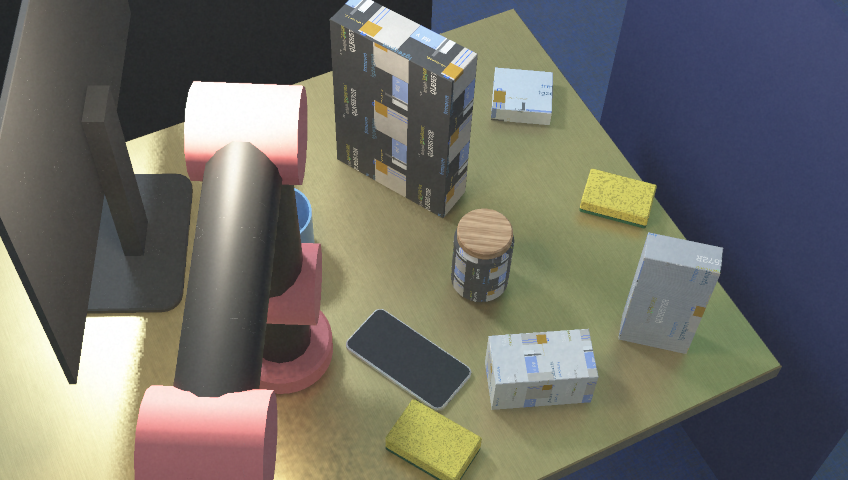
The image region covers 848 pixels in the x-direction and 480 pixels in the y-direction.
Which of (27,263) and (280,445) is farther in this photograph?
(280,445)

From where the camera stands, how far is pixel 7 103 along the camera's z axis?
3.534ft

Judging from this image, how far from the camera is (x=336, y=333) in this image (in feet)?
4.98

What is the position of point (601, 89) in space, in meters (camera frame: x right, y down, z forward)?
(0.437, -0.370, 2.931)

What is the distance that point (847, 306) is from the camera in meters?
1.74

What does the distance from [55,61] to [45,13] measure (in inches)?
2.20

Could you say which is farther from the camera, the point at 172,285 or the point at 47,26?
the point at 172,285

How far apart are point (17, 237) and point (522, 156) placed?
791 millimetres

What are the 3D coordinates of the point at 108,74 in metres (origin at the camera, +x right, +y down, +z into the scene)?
(-0.394, -0.207, 1.490)

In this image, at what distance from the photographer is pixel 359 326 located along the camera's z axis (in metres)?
1.52

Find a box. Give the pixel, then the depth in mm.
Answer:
(670,292), 1412 mm

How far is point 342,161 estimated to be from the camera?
167.3 cm

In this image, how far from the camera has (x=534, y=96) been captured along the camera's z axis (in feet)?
5.64

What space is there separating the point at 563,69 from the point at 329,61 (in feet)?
3.06

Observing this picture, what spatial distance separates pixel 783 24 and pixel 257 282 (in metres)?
0.94

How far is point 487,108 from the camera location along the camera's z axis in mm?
1739

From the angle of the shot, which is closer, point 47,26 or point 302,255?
point 47,26

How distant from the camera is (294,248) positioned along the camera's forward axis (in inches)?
50.06
